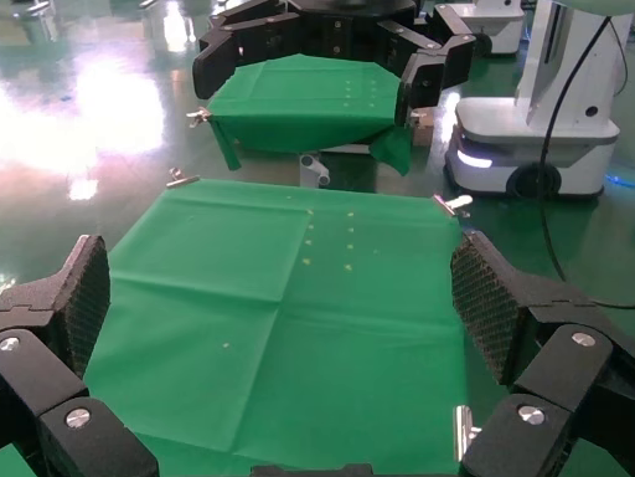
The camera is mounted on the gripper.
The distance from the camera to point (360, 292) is 0.915m.
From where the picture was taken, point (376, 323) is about 0.851m away.
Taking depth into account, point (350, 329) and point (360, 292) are 0.095m apart.
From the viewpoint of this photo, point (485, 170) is 2.283m away.
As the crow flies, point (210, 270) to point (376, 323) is 0.306m.
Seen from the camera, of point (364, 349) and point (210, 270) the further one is point (210, 270).
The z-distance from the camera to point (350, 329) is 0.836m.
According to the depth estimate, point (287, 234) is 1.058m from the camera.
